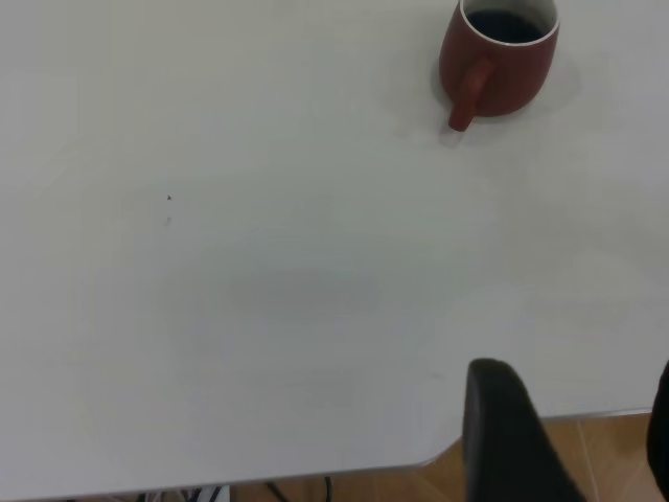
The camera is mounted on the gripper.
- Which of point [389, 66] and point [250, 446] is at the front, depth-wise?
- point [250, 446]
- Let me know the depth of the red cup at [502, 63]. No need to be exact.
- 51 cm
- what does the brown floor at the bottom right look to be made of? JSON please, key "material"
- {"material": "wood"}
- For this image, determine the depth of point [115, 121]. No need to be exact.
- 59 cm
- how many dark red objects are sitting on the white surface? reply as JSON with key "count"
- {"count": 1}
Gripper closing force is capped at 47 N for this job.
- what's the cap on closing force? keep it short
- 47 N
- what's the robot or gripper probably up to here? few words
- probably reaching for the mug
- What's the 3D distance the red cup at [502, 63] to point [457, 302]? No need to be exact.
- 19 cm
